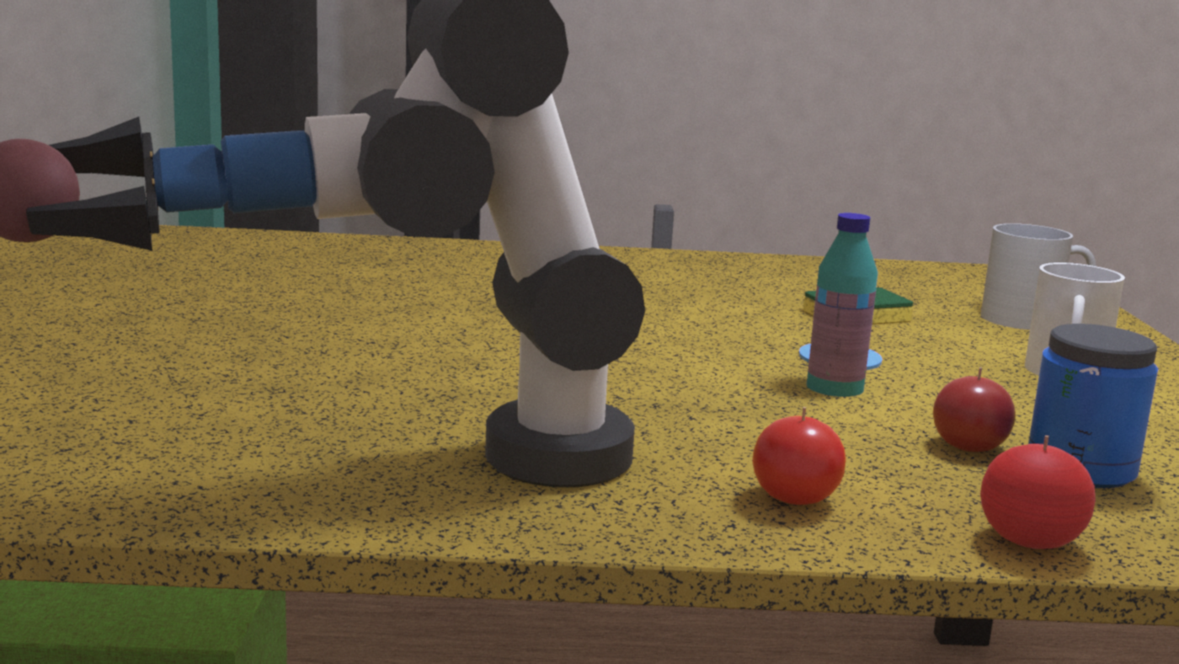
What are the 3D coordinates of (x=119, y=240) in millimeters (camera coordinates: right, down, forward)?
(-300, -58, 804)

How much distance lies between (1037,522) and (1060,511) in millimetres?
18

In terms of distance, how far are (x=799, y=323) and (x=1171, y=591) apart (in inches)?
25.17

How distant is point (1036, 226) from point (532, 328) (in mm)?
842

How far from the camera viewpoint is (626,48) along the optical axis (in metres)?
3.951

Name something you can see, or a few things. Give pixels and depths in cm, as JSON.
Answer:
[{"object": "bottle", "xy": [843, 312], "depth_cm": 117.9}, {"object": "mug", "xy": [1021, 270], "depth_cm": 145.5}]

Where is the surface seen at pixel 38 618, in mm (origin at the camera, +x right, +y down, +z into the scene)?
(-768, 398, 1759)

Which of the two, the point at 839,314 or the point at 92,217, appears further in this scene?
the point at 839,314

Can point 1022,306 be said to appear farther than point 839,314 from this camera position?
Yes

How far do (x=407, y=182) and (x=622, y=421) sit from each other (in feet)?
0.919

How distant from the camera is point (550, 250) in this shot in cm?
92.5

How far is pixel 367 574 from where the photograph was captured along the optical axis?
2.765 feet

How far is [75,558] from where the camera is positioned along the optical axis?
32.93 inches

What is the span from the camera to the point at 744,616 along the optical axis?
102.56 inches

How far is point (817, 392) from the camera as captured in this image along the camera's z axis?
121.1 centimetres

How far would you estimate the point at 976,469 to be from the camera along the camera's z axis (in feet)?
3.415

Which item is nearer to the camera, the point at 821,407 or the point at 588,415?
the point at 588,415

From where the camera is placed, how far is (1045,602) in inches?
33.68
